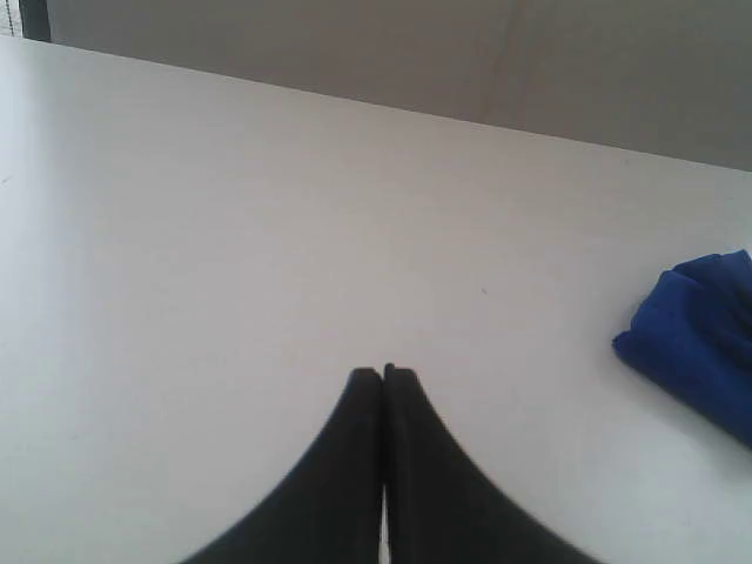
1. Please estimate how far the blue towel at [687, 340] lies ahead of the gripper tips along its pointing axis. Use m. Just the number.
0.253
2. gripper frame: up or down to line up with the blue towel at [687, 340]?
down
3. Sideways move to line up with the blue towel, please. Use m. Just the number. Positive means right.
+0.213
